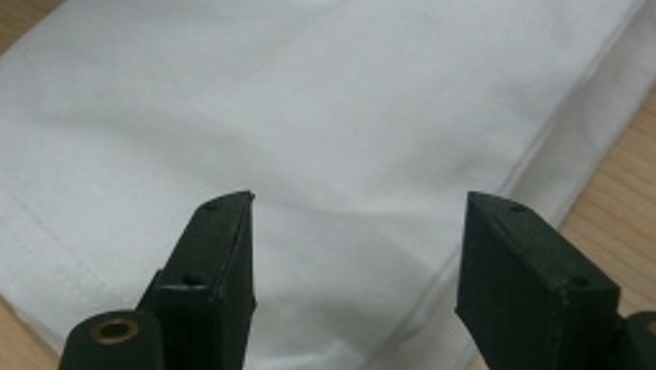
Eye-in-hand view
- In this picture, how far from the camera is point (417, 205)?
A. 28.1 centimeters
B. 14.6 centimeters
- B.
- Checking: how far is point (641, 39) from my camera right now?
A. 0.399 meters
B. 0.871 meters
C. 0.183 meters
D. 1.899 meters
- C.
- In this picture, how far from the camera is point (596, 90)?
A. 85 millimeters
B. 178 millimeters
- B.
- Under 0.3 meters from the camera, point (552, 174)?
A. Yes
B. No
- A.
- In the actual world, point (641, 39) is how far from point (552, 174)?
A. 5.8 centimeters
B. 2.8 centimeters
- A.
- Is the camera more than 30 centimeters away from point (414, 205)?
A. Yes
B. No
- B.
